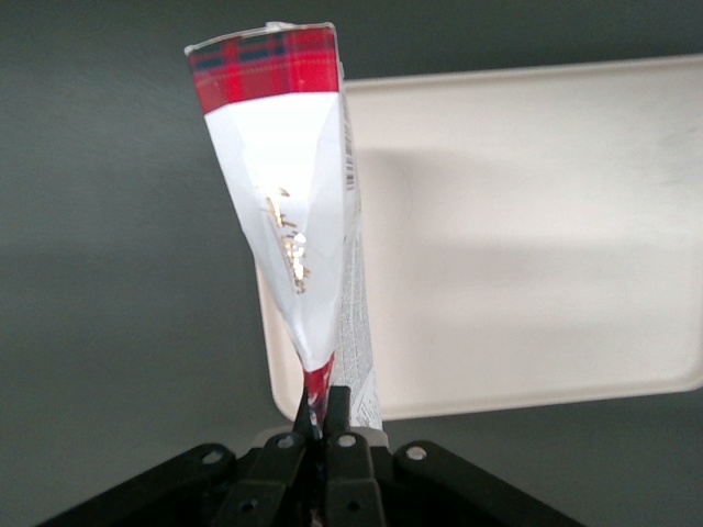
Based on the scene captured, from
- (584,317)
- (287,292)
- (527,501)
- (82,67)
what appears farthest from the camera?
(584,317)

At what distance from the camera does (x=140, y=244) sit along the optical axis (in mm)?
333

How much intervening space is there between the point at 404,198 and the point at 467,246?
6.4cm

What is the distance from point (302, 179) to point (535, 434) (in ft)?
1.158

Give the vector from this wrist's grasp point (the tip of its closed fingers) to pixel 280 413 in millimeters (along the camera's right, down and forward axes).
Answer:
(-51, 71, 201)

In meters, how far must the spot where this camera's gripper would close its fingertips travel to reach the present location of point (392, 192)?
0.204

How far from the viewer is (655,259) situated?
0.346m

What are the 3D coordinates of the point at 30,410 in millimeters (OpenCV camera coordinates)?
(-274, 119, 357)

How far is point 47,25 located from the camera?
0.300 metres

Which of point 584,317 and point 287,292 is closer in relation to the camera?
point 287,292

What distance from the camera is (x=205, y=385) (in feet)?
1.174

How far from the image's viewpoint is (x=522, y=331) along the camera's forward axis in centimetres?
35.5

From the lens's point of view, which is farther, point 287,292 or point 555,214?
point 555,214

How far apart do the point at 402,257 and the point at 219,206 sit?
0.148 metres

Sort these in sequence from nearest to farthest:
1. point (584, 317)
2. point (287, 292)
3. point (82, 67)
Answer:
point (287, 292) < point (82, 67) < point (584, 317)

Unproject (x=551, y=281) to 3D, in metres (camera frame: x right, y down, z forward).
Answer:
(0.161, 0.010, 0.347)

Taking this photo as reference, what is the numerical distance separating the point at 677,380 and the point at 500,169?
246mm

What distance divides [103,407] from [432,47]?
39.2 centimetres

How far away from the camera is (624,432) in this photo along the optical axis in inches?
14.88

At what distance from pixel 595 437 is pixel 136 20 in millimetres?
501

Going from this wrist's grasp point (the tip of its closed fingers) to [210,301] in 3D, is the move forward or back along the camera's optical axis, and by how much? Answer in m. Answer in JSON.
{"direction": "forward", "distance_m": 0.180}

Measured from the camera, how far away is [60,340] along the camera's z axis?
346mm

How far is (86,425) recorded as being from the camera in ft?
1.187

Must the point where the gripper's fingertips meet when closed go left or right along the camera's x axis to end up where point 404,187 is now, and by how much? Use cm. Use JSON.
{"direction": "right", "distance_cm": 5.1}

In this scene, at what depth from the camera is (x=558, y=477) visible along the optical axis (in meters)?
0.385

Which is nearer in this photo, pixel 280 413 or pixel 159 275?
pixel 159 275

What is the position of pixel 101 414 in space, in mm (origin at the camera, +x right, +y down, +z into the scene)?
(-216, 124, 360)
